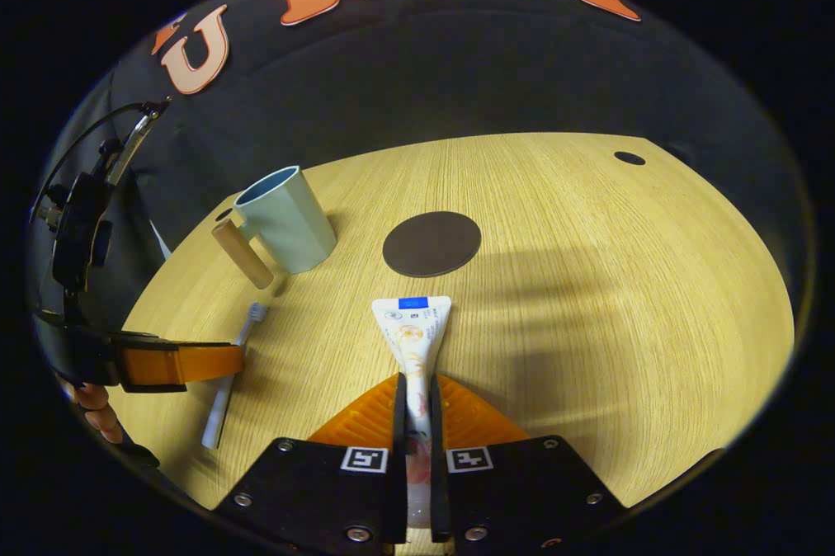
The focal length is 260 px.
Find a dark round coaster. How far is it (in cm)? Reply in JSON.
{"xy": [431, 243], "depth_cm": 22.0}
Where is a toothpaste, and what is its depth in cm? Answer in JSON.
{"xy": [413, 318], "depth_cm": 15.4}
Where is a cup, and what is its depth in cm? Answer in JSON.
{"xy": [277, 208], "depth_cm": 18.9}
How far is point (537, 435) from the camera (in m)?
0.097
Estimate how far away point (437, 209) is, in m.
0.258
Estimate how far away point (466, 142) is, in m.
0.391
